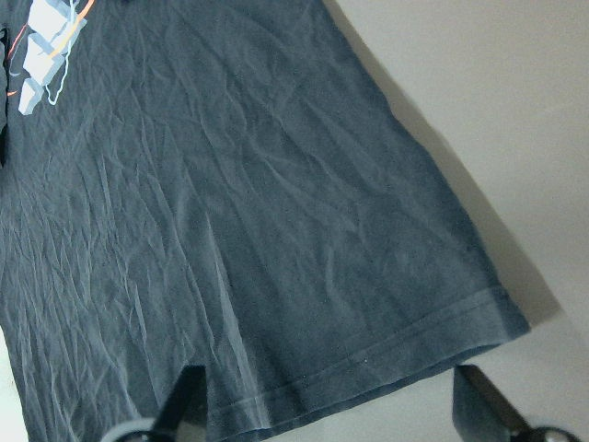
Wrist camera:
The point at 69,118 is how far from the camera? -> Relative to the camera, the point at 69,118 sits at a depth of 420 mm.
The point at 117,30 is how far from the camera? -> Relative to the camera, the point at 117,30 sits at a depth of 366 mm.
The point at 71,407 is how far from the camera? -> Relative to the camera, the point at 71,407 sits at a depth of 431 mm.
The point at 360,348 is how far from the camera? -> Relative to the camera, the point at 360,348 sits at a depth of 243 mm.
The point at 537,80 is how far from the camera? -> Relative to the camera, the point at 537,80 sits at a depth of 192 mm.
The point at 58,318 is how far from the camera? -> Relative to the camera, the point at 58,318 sits at a depth of 445 mm.
